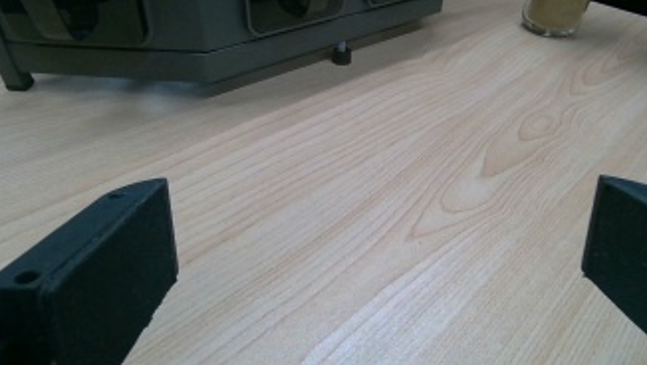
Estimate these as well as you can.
Euclidean the spot at (264, 66)–the spot at (272, 181) (centimetres) ... 10.9
distance camera to the spot at (272, 181) (centimetres) ... 25.4
the spot at (217, 362) or the spot at (419, 205) farther away ... spot at (419, 205)
the spot at (419, 205) to the spot at (306, 72) dist (centimetres) ... 17.3
the spot at (469, 86) depth value (centimetres) ... 35.5
direct distance the spot at (46, 94)–the spot at (469, 86) (centimetres) ... 32.5
